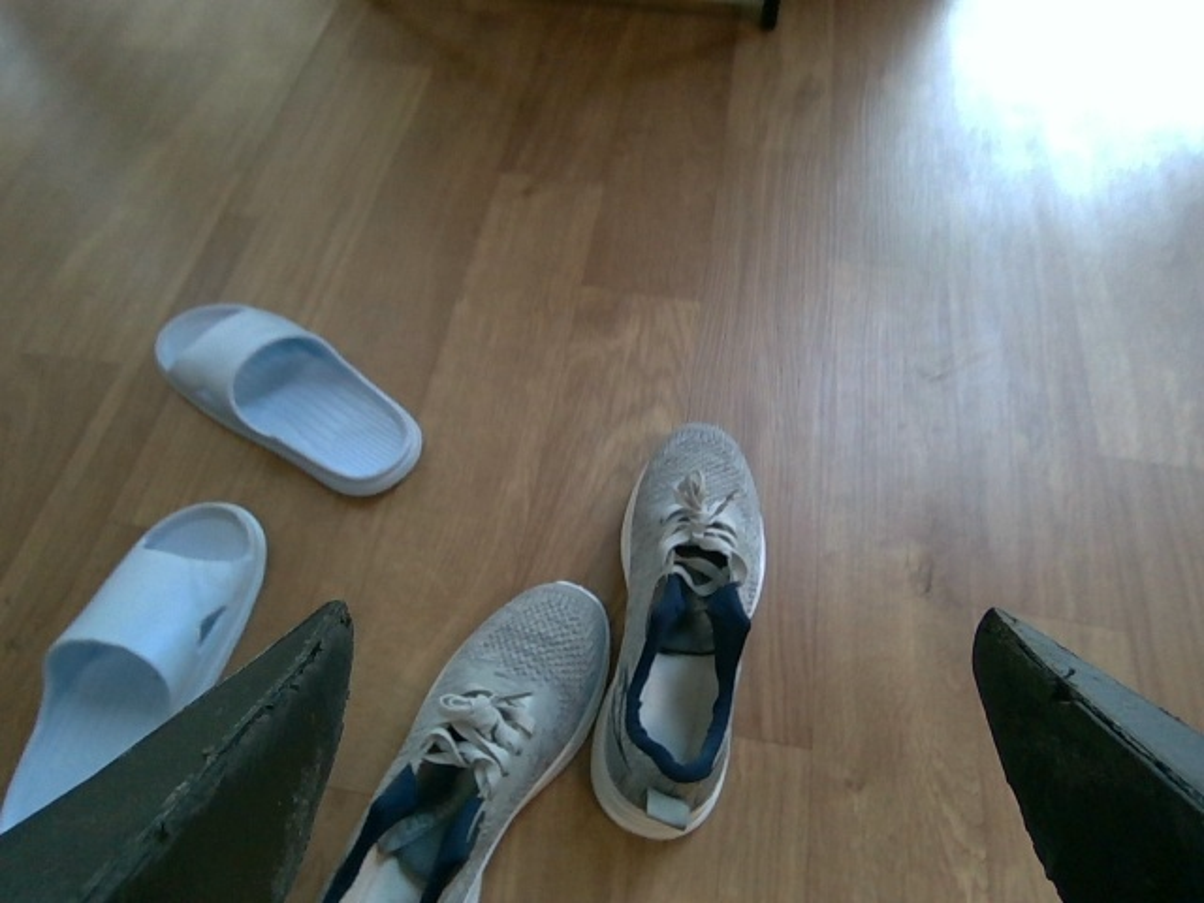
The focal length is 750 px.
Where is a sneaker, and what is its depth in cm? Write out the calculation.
Location: (691, 525)
Endpoints: (653, 838), (709, 426)
Size in the image = √((709 − 653)² + (838 − 426)²) = 416 px
Physical size ≈ 26.7 cm
Distance from the camera = focal length × physical size ÷ size in the image = 750 × 26.7 ÷ 416 = 48.1 cm
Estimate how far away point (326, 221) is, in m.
0.694
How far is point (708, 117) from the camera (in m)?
0.748
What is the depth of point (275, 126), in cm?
75.4
